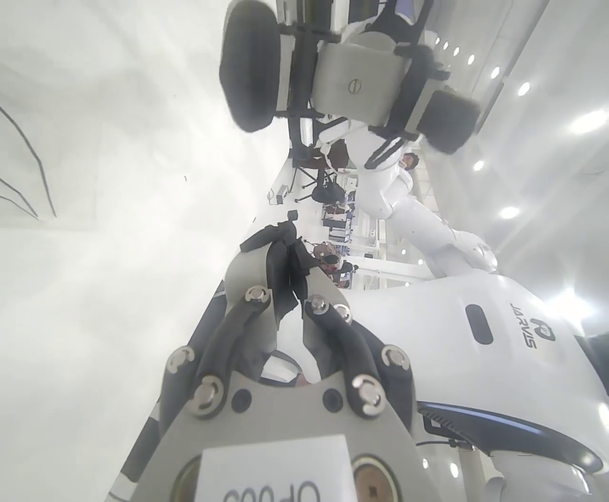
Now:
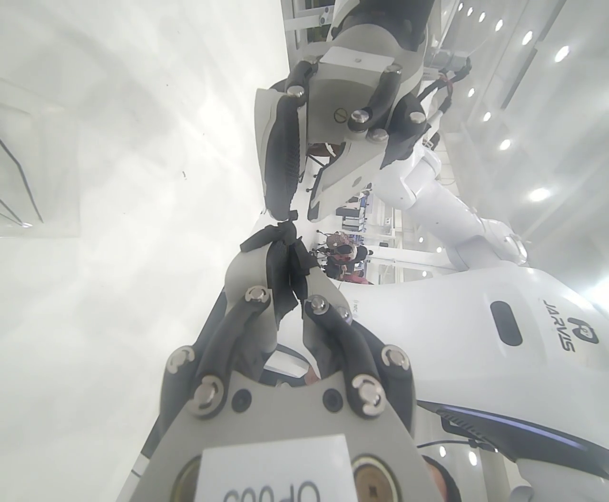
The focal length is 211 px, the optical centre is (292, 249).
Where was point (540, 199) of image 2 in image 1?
[509, 217]
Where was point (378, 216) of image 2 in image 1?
[363, 228]
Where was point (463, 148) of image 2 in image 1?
[441, 167]
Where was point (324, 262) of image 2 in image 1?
hidden
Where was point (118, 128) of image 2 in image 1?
[130, 132]
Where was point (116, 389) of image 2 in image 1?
[109, 387]
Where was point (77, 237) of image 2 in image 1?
[85, 232]
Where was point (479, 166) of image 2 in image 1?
[456, 184]
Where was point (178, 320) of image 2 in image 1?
[172, 320]
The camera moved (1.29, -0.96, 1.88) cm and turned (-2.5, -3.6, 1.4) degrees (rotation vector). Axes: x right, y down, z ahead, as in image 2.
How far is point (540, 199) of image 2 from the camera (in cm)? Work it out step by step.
Same point in image 1: (509, 217)
Lens distortion: small
With the camera's turn undone = (509, 217) rotated by (2.5, 3.6, -1.4) degrees = (539, 199)
Parallax in x = 539 − 540 = -1 px, too small to triangulate
Estimated depth ≈ 362.1 cm
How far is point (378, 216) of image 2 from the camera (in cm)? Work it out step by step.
Same point in image 1: (363, 228)
Lens distortion: small
With the camera's turn undone = (363, 228) rotated by (2.5, 3.6, -1.4) degrees = (378, 216)
Parallax in x = 378 − 378 = 0 px, too small to triangulate
Estimated depth ≈ 495.8 cm
